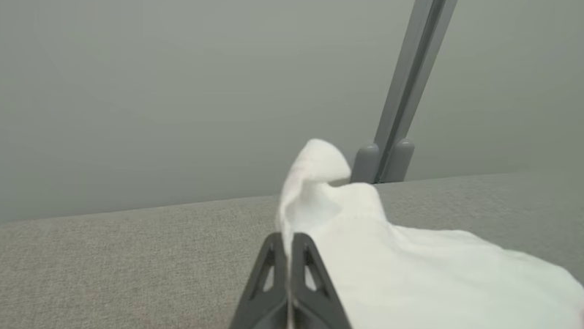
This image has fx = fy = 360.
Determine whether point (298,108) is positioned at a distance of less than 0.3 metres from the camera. No
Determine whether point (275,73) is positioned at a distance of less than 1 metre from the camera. Yes
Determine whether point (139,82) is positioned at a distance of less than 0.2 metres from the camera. No
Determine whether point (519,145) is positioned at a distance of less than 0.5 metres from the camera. No
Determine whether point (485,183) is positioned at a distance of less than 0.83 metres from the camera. Yes
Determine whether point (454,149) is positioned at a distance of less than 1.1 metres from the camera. Yes
